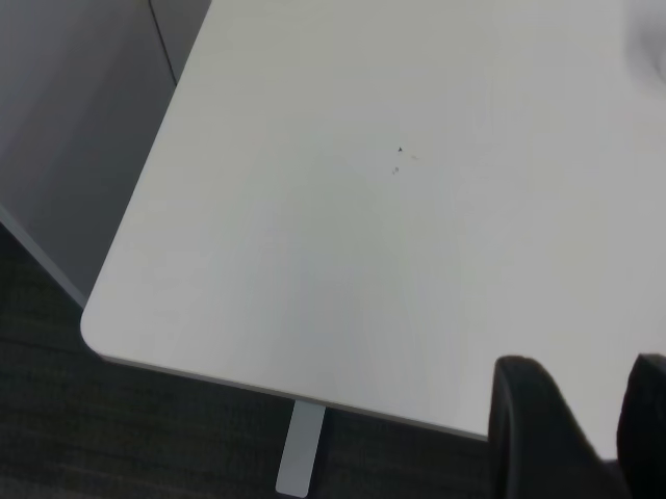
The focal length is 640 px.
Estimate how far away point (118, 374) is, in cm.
147.2
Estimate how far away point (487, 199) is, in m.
0.55
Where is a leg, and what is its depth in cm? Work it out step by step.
Position in the image: (297, 463)
Endpoints: (285, 446), (315, 452)
Apparent size = √((315 - 285)² + (452 - 446)²) = 31 px
Real size ≈ 6.7 cm
Distance = focal length · real size / apparent size = 640 · 6.7 / 31 = 138.3 cm
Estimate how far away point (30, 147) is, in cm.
80.0
